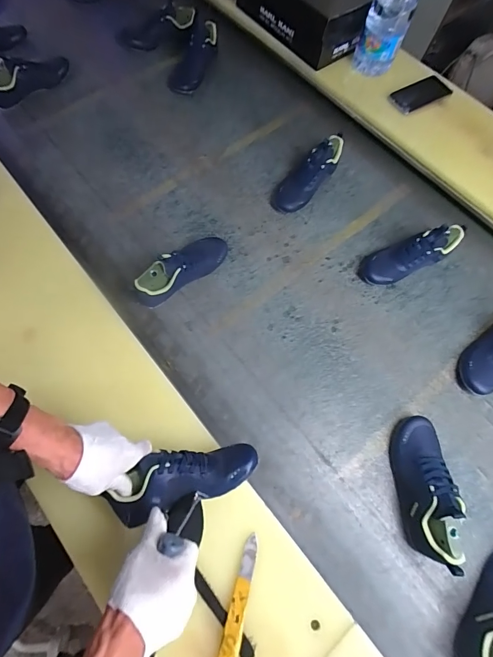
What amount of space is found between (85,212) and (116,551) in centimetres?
68.1

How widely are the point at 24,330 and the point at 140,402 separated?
269 millimetres

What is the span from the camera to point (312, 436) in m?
0.677

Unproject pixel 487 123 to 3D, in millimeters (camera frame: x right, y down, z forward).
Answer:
(614, -526, 957)

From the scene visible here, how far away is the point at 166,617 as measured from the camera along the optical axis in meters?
0.385

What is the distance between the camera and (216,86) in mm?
947

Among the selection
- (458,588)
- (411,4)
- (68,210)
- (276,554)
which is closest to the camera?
(276,554)

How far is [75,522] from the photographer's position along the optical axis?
0.544 meters

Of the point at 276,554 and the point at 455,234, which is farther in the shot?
the point at 455,234

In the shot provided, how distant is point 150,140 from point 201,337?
53.9cm

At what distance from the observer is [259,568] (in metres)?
0.548

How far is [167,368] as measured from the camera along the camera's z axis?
69.5cm

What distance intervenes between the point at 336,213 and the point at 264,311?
312 millimetres

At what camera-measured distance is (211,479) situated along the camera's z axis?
0.513 metres

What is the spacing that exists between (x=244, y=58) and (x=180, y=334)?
853 mm

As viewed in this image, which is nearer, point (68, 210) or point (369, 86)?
point (68, 210)

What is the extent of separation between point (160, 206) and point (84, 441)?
562mm

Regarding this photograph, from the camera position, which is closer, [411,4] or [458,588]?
[458,588]

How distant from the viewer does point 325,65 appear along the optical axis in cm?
98.4

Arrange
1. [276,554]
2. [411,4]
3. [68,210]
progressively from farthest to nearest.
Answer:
[411,4], [68,210], [276,554]

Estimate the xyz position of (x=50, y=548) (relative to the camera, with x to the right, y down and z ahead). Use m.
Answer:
(-0.343, 0.384, 0.628)

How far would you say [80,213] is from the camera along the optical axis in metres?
0.806

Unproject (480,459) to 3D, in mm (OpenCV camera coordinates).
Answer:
(422, 237, 701)
